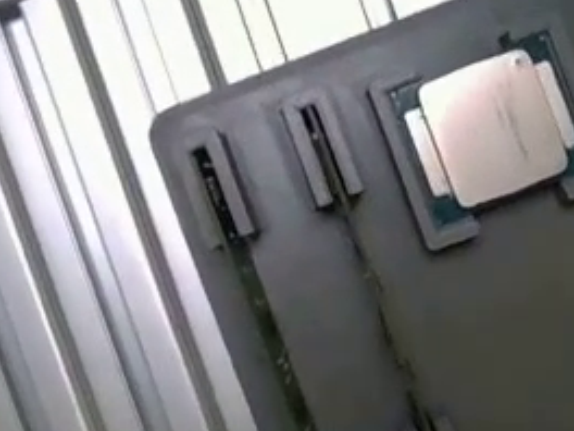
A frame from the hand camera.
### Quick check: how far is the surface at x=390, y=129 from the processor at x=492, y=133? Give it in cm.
3.2 cm

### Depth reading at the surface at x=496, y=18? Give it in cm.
28.7 cm

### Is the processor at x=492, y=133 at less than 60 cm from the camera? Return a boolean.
true

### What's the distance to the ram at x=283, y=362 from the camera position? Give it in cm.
27.5 cm

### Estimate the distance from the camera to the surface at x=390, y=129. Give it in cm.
27.4 cm

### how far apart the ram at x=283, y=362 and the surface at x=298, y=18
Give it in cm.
11.5 cm

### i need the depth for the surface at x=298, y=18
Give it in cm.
29.4 cm

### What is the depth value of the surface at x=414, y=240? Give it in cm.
28.3 cm

